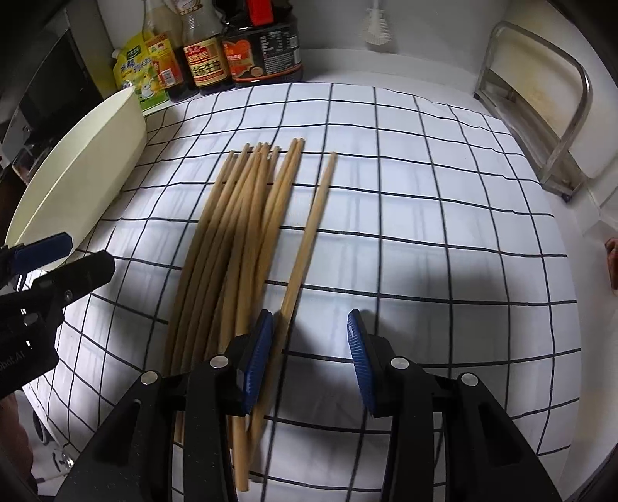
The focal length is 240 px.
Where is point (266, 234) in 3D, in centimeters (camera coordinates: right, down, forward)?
(-2.8, -1.9, 15.2)

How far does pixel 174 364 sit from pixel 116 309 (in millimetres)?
76

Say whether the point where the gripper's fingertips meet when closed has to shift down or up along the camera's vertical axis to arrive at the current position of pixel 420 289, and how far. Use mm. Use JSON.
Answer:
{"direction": "up", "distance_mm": 21}

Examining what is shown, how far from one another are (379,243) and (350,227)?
2.2 centimetres

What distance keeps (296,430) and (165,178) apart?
0.24 m

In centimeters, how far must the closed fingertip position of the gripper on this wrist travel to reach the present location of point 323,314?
1.0

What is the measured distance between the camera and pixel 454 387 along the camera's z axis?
0.213ft

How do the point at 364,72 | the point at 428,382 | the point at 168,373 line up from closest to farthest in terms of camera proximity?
the point at 428,382 → the point at 168,373 → the point at 364,72

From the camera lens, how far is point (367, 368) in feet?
0.26

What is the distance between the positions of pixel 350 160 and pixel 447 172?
0.08 meters

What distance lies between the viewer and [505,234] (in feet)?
0.45

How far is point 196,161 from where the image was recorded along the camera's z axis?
0.644 feet

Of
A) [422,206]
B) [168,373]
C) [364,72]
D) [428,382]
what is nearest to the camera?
[428,382]

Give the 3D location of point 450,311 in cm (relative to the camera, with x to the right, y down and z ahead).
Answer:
(8.4, 2.9, 12.4)

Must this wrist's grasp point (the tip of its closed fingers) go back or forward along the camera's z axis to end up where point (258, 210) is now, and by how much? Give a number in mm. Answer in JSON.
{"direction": "forward", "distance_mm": 32}

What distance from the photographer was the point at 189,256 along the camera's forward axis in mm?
149

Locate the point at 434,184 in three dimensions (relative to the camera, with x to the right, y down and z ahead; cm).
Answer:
(9.8, -6.3, 16.2)

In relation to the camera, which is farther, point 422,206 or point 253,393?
point 422,206

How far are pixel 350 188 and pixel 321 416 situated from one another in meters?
0.15

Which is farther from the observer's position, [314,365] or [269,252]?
[269,252]

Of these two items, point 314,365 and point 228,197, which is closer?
point 314,365

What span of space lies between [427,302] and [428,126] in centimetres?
17.6

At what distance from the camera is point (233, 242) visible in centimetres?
15.1

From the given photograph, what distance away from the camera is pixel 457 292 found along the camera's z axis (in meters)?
0.13

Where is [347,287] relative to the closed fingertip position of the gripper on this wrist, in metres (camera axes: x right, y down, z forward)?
(0.020, -0.023, 0.007)

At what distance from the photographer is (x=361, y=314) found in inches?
5.07

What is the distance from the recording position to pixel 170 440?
50 mm
